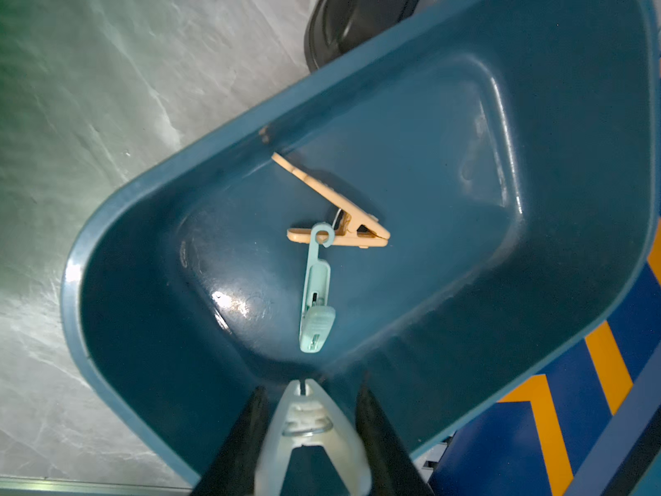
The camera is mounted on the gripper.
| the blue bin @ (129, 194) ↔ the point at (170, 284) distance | 3.1 inches |
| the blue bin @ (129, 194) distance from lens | 3.0 inches |
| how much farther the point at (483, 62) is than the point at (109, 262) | 2.8 inches |
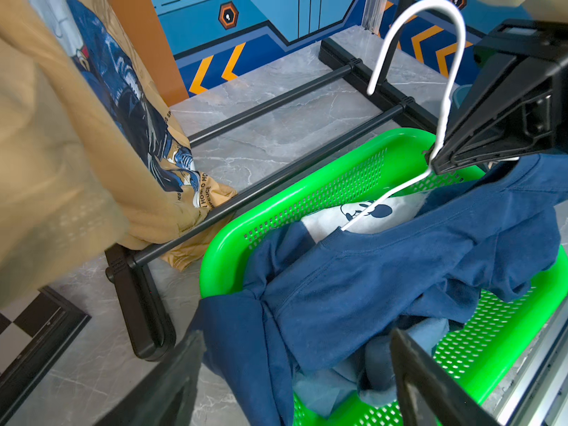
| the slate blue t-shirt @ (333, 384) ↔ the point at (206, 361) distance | 5.2 inches |
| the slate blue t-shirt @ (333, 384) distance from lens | 9.8 inches |
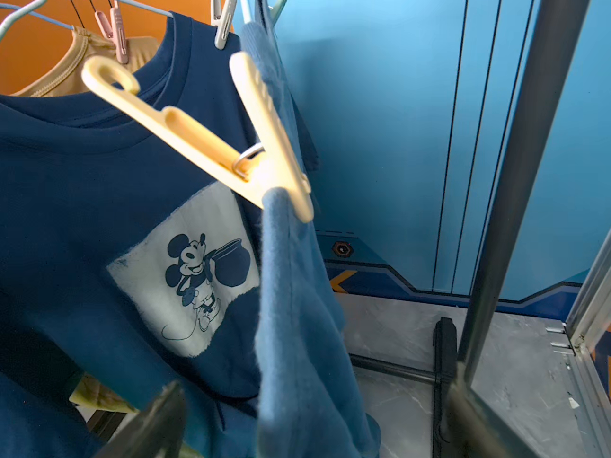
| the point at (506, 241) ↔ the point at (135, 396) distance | 16.0 inches |
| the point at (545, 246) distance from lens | 21.4 inches |
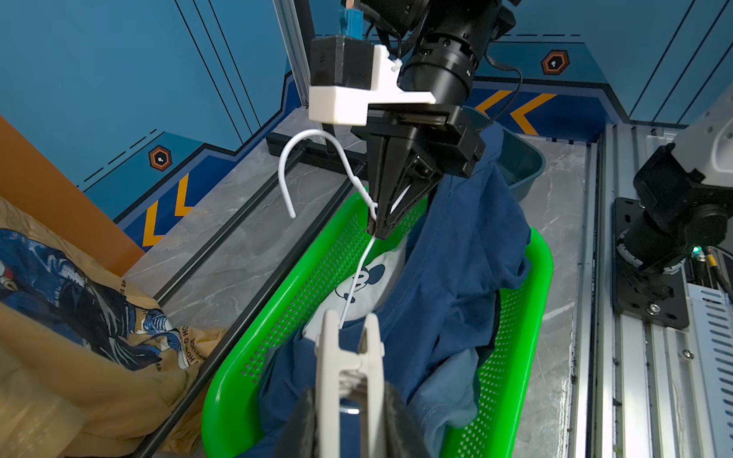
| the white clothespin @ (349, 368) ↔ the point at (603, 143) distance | 28.4 inches |
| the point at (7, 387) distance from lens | 4.1 inches |
